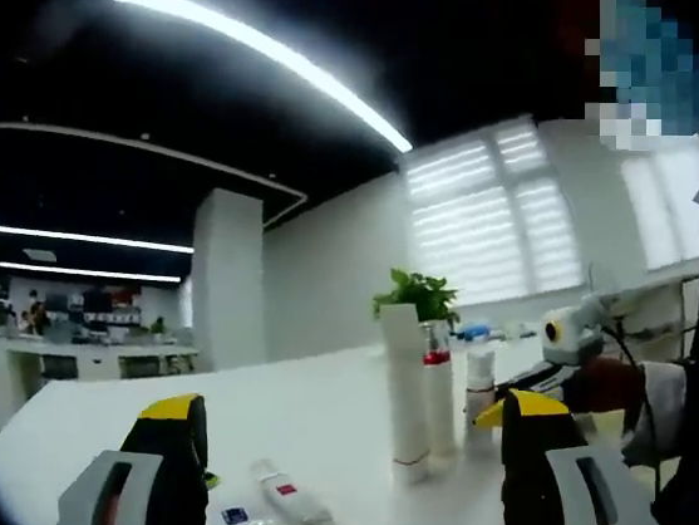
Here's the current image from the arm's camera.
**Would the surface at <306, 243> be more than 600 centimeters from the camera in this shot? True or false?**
False.

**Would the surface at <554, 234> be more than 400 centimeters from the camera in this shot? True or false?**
False.

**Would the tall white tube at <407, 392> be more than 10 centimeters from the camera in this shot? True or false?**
True.

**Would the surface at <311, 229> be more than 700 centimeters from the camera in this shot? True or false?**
False.

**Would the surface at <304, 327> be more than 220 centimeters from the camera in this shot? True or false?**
True.

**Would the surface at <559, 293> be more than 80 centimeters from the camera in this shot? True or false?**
True.

